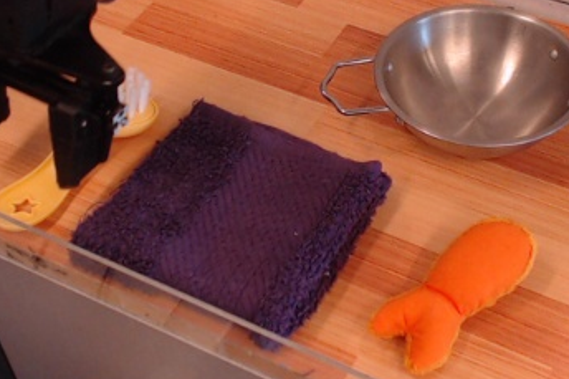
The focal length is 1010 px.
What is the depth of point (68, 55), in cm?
40.4
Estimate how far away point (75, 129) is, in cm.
40.8
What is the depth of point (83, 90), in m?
0.41
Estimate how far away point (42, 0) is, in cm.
39.7
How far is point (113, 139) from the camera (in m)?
0.44
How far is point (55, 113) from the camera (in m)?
0.41
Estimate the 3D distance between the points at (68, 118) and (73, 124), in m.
0.003
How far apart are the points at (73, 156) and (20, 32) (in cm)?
5.7
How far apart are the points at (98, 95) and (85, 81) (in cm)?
0.8
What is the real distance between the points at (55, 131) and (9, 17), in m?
0.05
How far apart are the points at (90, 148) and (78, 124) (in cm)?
3.3
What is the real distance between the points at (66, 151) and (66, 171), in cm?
1.3
